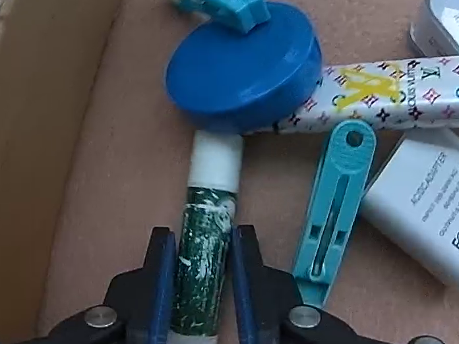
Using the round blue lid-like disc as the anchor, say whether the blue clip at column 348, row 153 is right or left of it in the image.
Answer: right
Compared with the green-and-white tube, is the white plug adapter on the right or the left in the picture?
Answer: right
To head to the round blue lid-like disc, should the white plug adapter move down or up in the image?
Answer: up
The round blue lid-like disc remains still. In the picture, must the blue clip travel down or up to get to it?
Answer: up
